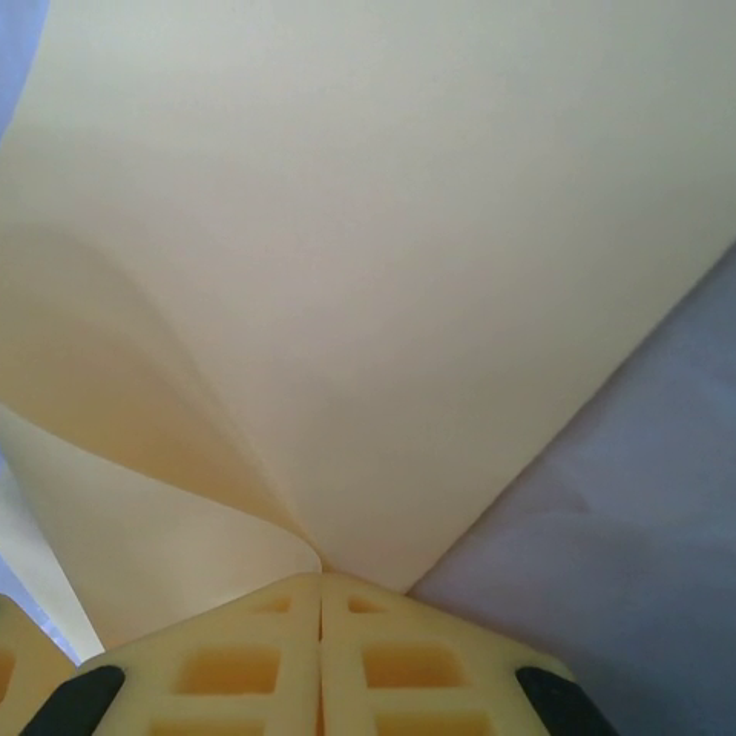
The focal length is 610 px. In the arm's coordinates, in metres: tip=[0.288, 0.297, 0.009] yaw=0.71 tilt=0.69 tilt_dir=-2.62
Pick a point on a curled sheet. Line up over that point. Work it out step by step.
Curled sheet: pixel (298, 264)
Spot straight below the gripper: (325, 602)
Error right in the picture ≈ -0.001 m
Error up in the picture ≈ 0.052 m
Picture right, in the arm's axes = (cos(yaw), sin(yaw)) = (cos(0.71), sin(0.71)) = (0.758, 0.652)
Picture up, in the arm's axes = (-sin(yaw), cos(yaw)) = (-0.652, 0.758)
Move = error right × picture right + error up × picture up = -0.001 × (0.758, 0.652) + 0.052 × (-0.652, 0.758) = (-0.035, 0.039) m
Target = tip + move = (0.288, 0.297) + (-0.035, 0.039) = (0.253, 0.336) m
Distance to move = √((-0.035)² + 0.039²) = 0.052 m
Lined up already (within 0.02 m)? 0.052 ≥ 0.02, so no
